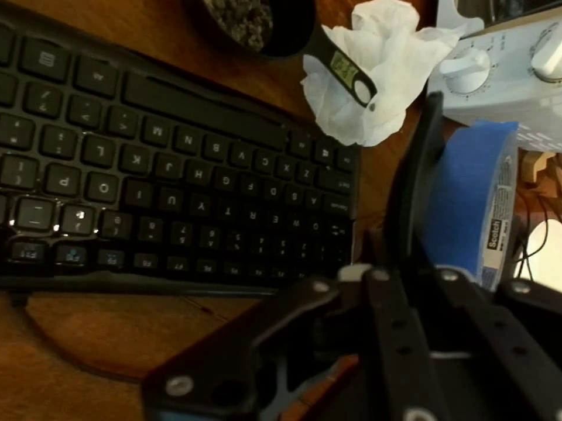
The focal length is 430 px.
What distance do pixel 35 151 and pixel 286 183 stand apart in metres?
0.15

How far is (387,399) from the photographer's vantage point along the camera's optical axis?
7.1 cm

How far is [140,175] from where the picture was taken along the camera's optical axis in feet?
0.81

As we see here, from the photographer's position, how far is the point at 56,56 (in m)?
0.22

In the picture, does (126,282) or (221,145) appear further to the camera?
(221,145)

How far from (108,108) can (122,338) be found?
134 millimetres

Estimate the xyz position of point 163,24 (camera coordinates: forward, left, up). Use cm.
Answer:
(27.0, 7.2, 11.4)

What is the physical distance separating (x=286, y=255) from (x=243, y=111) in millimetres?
104

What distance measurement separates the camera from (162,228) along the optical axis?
25.4cm

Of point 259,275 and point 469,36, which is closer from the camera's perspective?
point 259,275

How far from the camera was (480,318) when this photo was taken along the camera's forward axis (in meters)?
0.10

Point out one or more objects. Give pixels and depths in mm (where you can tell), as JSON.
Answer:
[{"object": "handle", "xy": [343, 65], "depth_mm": 310}, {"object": "blue Scotch tape roll", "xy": [462, 192]}, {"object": "black keyboard", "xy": [166, 175], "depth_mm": 255}]

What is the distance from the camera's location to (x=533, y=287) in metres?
0.12

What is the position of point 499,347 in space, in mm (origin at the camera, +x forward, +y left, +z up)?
(86, -45, -28)

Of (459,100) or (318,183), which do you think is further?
(459,100)

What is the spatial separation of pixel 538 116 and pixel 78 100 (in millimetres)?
348

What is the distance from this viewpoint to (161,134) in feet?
0.83

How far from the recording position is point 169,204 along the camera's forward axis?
25.6 cm
